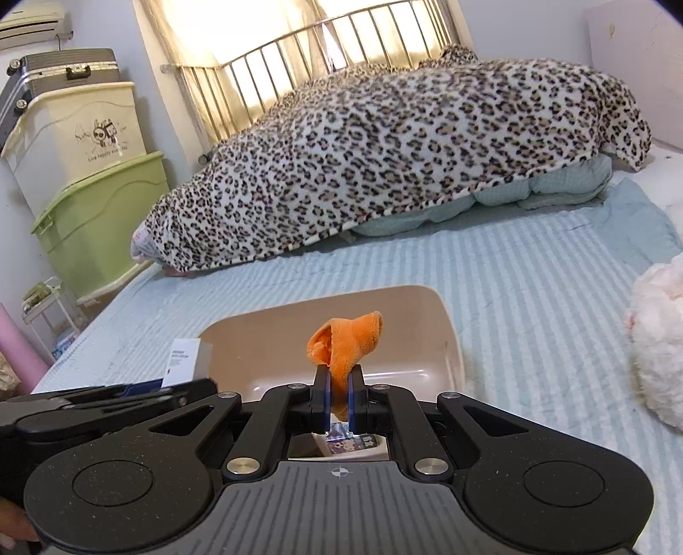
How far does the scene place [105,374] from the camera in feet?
1.830

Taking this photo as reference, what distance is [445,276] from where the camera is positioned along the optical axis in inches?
20.79

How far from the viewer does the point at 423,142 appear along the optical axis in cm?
59.4

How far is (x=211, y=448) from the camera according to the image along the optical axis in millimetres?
63

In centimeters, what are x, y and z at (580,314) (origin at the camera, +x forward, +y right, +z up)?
(33.6, 31.8, -4.2)

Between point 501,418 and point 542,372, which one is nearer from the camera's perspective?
point 501,418

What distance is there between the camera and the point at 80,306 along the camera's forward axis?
1.072 metres

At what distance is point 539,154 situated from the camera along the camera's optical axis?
53.2 cm

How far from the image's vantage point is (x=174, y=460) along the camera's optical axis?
52 millimetres

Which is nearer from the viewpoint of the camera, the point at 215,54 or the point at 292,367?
the point at 292,367

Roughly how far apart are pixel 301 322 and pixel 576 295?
0.386 metres

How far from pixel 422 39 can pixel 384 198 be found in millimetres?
1478

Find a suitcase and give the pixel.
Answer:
(60, 72)

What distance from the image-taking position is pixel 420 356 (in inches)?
14.25

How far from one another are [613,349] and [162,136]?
1.823 m

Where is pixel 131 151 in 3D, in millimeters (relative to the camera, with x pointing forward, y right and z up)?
(1166, -963, 601)

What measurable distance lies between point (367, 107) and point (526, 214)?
424 millimetres

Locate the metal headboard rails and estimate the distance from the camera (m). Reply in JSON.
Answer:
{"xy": [299, 55], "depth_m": 1.607}

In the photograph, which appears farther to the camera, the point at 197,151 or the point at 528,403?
the point at 197,151
